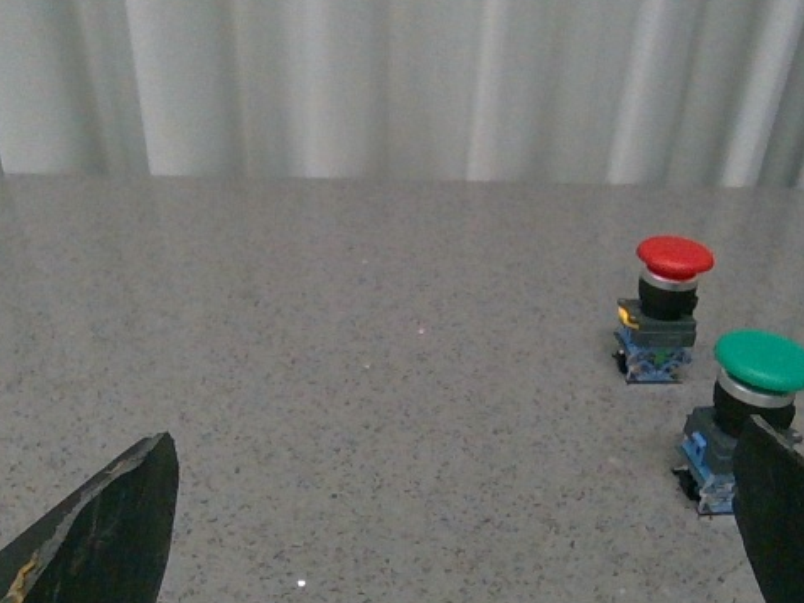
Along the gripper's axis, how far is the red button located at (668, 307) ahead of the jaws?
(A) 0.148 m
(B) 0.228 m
B
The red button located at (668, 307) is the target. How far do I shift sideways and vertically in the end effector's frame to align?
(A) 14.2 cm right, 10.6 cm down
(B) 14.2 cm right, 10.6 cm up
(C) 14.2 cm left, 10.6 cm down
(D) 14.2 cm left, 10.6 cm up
A
